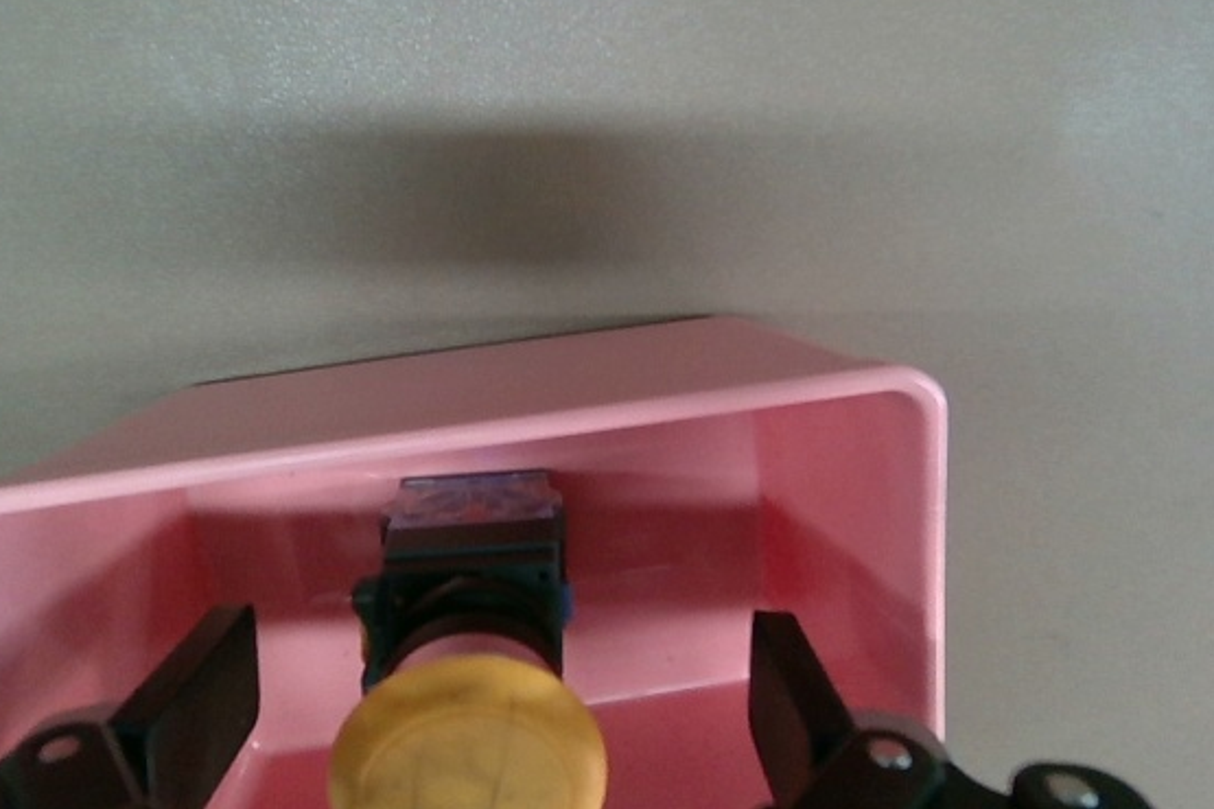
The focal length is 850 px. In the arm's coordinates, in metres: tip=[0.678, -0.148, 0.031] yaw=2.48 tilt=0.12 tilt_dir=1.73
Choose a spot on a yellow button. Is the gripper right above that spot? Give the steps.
Yellow button: pixel (469, 755)
Where the gripper would land: (507, 561)
Offset right in the picture ≈ -0.007 m
Offset up in the picture ≈ 0.015 m, after correcting for the viewing angle (in raw pixels, the point is below the landing spot)
Picture right, in the arm's axes = (cos(yaw), sin(yaw)) = (cos(2.48), sin(2.48)) = (-0.789, 0.614)
Picture up, in the arm's axes = (-sin(yaw), cos(yaw)) = (-0.614, -0.789)
Move = offset right × picture right + offset up × picture up = -0.007 × (-0.789, 0.614) + 0.015 × (-0.614, -0.789) = (-0.004, -0.016) m
New position = tip + move = (0.678, -0.148) + (-0.004, -0.016) = (0.674, -0.164) m
Length of the move = √((-0.004)² + (-0.016)²) = 0.016 m
Lined up (within 0.02 m)? 0.016 < 0.02, so yes
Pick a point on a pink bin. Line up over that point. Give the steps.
Pink bin: pixel (410, 429)
Where the gripper would land: (507, 561)
Offset right in the picture ≈ -0.013 m
Offset up in the picture ≈ 0.054 m
Picture right, in the arm's axes = (cos(yaw), sin(yaw)) = (cos(2.48), sin(2.48)) = (-0.789, 0.614)
Picture up, in the arm's axes = (-sin(yaw), cos(yaw)) = (-0.614, -0.789)
Move = offset right × picture right + offset up × picture up = -0.013 × (-0.789, 0.614) + 0.054 × (-0.614, -0.789) = (-0.023, -0.051) m
New position = tip + move = (0.678, -0.148) + (-0.023, -0.051) = (0.655, -0.199) m
Length of the move = √((-0.023)² + (-0.051)²) = 0.056 m
Lined up already (within 0.02 m)? 0.056 ≥ 0.02, so no
